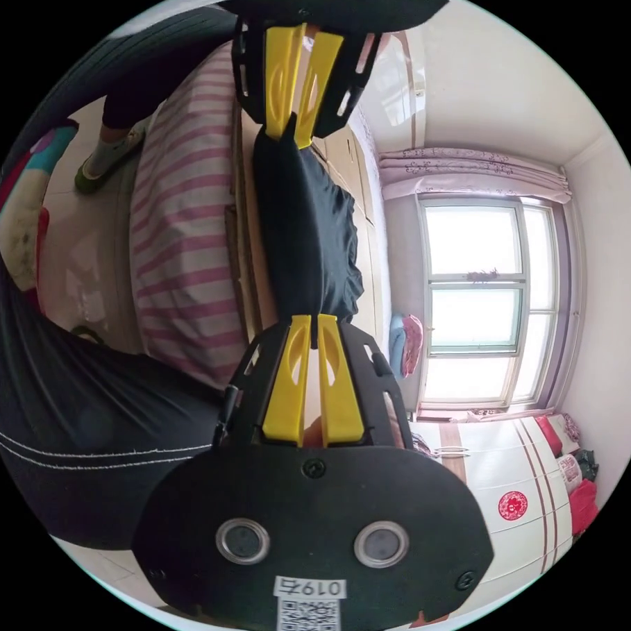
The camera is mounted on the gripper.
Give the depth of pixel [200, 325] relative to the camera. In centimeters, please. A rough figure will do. 26
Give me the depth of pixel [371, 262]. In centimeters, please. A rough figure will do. 111
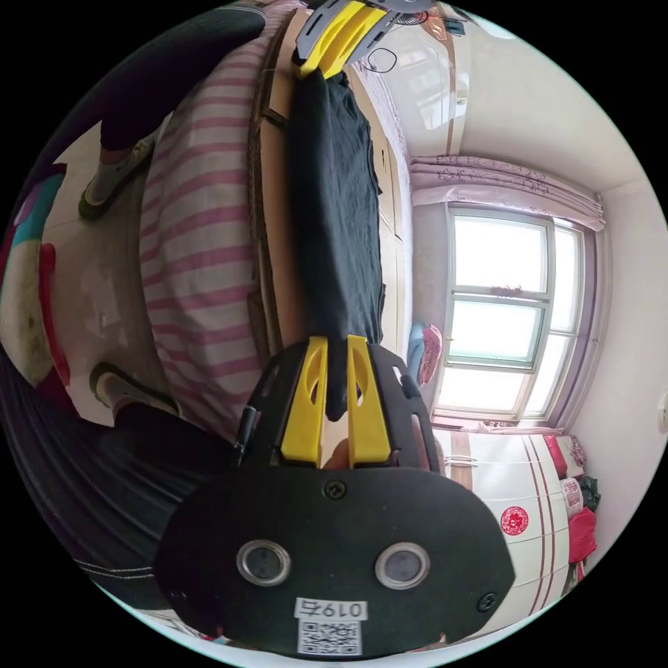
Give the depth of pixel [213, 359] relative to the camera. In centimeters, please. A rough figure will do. 24
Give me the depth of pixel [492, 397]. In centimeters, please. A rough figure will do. 302
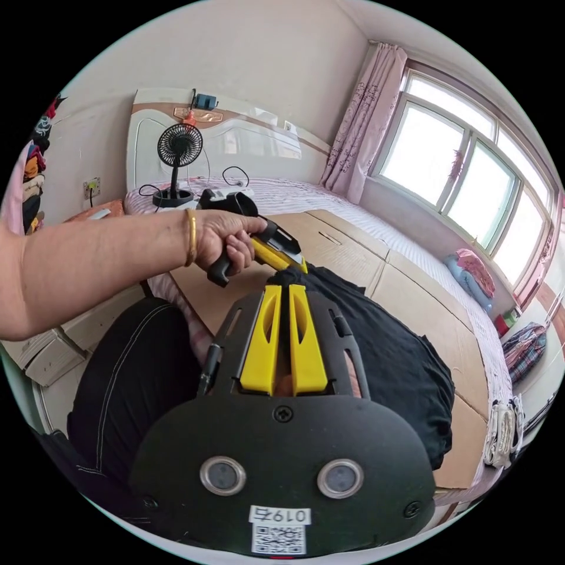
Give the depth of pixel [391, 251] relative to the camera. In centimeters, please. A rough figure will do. 111
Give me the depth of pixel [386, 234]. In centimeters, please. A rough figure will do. 159
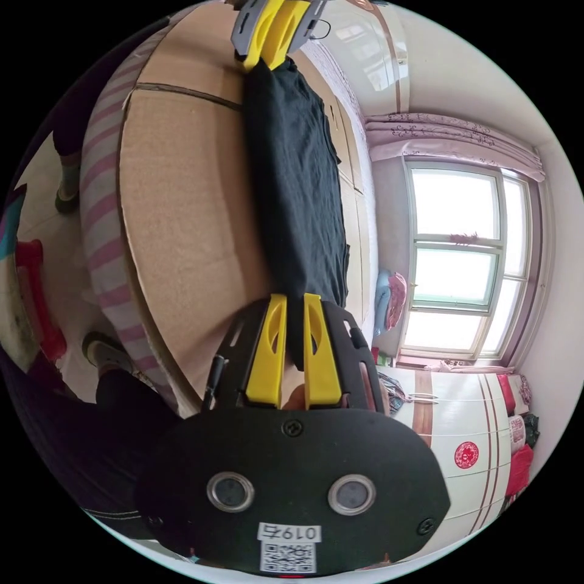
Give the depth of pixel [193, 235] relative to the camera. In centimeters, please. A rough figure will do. 13
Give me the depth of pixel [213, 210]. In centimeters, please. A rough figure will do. 14
